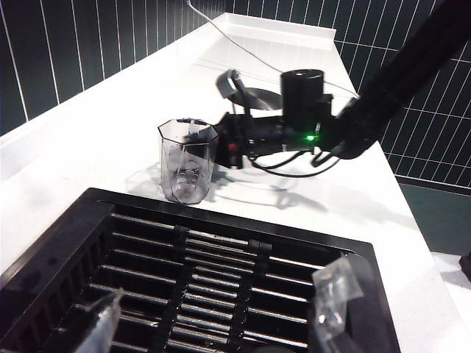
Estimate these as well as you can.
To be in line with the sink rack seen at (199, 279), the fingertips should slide 4.9 centimeters to the left.
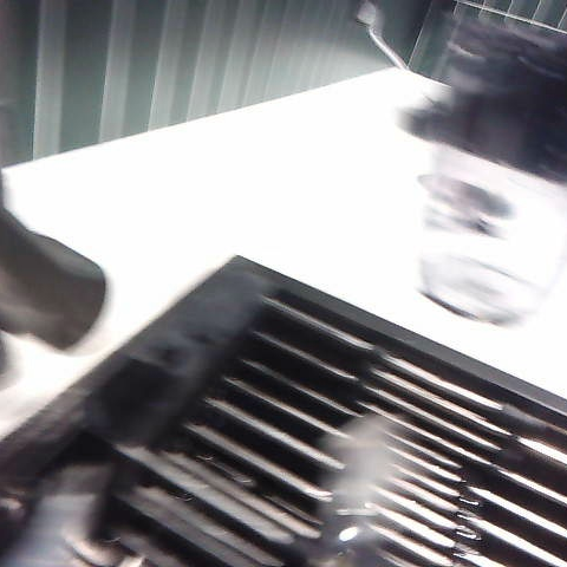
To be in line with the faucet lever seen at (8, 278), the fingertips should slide 8.8 centimeters to the left.
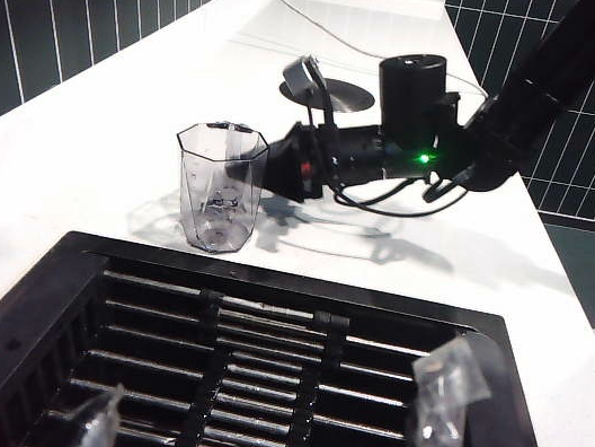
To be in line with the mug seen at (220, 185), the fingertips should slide 6.7 centimeters to the left.
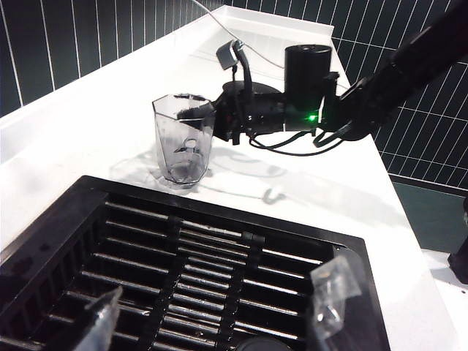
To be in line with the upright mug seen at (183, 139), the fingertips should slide 6.7 centimeters to the left.
